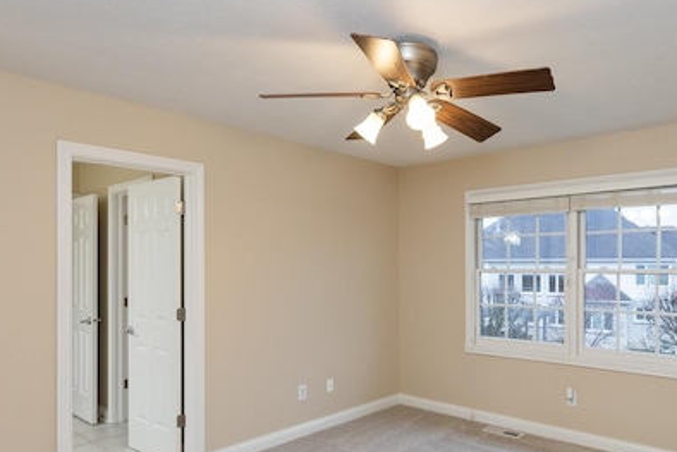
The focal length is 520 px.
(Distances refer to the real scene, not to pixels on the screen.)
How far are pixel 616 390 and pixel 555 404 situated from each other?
0.50m

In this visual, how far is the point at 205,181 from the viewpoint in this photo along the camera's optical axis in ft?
12.4

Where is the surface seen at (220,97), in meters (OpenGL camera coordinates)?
(-0.67, 0.74, -3.29)

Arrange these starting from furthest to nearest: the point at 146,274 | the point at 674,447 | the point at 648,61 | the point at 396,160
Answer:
1. the point at 396,160
2. the point at 146,274
3. the point at 674,447
4. the point at 648,61

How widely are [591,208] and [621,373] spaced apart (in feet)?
4.16

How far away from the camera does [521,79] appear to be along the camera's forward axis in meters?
2.05

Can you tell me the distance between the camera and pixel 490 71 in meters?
2.64

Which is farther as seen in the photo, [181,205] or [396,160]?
[396,160]

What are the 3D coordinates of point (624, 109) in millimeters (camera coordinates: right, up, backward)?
(1806, 736, -3160)

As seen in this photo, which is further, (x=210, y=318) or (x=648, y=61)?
(x=210, y=318)

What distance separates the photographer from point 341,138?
13.6 ft

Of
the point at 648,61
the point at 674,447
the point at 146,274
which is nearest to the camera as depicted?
the point at 648,61

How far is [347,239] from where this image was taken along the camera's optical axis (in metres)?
4.74

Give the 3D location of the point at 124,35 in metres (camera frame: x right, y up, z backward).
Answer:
(-0.91, 0.81, -2.50)

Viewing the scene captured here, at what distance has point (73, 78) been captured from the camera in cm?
308

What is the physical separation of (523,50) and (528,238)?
2.25 m

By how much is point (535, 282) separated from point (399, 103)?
248 centimetres

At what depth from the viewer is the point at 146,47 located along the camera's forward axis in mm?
2624

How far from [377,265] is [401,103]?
2713 millimetres

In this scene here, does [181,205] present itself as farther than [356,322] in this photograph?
No

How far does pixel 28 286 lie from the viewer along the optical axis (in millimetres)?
3009

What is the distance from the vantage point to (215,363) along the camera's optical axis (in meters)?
3.75

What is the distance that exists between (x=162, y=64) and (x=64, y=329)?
5.12ft
